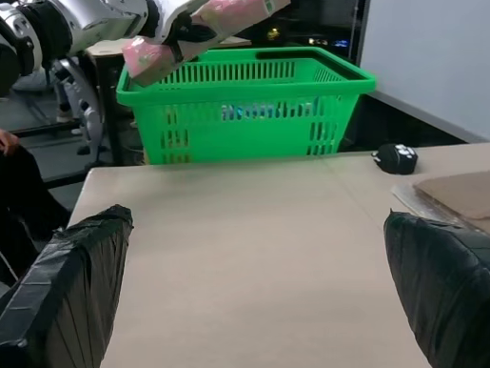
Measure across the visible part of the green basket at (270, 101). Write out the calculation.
Real size ≈ 34.2 cm
Edges: (133, 110), (356, 97)
Apparent size = sqrt((356 - 133)^2 + (110 - 97)^2) = 223 px
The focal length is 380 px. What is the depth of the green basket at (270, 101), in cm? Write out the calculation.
Distance from the camera = focal length * real size / apparent size = 380 * 34.2 / 223 = 58.3 cm
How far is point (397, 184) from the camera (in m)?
0.535
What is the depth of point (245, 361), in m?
0.297
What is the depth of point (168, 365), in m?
0.297
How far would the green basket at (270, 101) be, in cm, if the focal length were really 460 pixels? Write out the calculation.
Distance from the camera = focal length * real size / apparent size = 460 * 34.2 / 223 = 70.5 cm
